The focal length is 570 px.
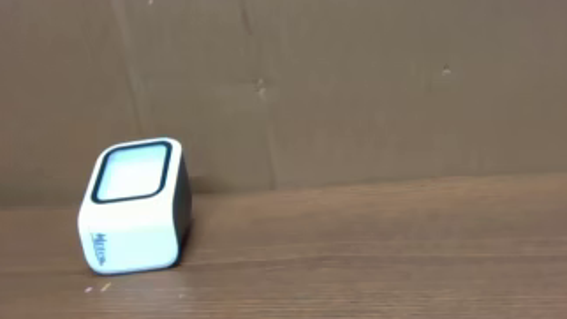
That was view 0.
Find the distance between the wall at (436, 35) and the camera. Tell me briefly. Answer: Close to 56.6 centimetres.
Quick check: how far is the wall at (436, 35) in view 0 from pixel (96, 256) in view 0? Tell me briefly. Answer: ~38.5 centimetres
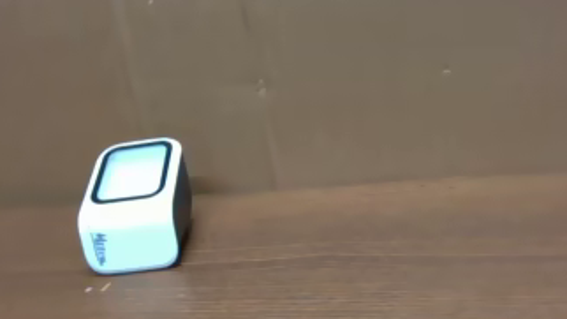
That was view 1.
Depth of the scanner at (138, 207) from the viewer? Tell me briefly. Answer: Its depth is about 51.2 centimetres.
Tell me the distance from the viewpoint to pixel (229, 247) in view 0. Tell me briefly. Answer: That's 54.3 centimetres.
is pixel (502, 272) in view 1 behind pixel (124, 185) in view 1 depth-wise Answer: no
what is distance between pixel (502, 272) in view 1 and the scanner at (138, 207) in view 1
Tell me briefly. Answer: Close to 31.3 centimetres.
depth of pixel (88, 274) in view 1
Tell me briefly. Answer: 53.8 centimetres from the camera.
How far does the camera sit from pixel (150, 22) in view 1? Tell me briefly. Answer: It's 62.4 centimetres away.
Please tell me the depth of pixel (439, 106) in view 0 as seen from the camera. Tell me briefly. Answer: Estimated at 58.9 centimetres.
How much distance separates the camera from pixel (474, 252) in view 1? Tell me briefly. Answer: Looks like 46.6 centimetres.
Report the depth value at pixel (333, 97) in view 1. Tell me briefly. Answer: Roughly 61.0 centimetres from the viewpoint.
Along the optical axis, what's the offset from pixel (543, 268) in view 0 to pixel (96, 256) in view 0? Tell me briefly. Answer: 9.0 centimetres more distance.
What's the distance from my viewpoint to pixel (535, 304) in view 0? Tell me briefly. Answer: Depth: 39.2 centimetres.
